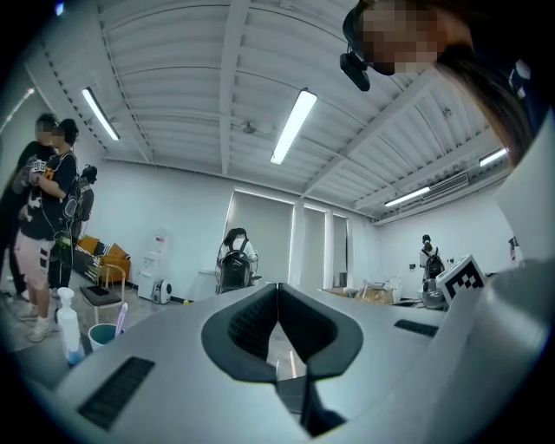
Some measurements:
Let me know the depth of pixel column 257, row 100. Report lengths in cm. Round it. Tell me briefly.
Pixel column 257, row 100 is at a depth of 152 cm.
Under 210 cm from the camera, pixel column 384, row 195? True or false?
False
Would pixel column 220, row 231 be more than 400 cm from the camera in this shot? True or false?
False
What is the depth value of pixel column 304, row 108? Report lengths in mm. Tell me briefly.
Pixel column 304, row 108 sits 1258 mm from the camera.
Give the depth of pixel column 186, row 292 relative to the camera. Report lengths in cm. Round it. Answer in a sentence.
In this image, the depth of pixel column 186, row 292 is roughly 238 cm.
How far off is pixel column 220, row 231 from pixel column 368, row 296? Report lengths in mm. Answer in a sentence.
The segment joining pixel column 368, row 296 and pixel column 220, row 231 has a length of 3525 mm.
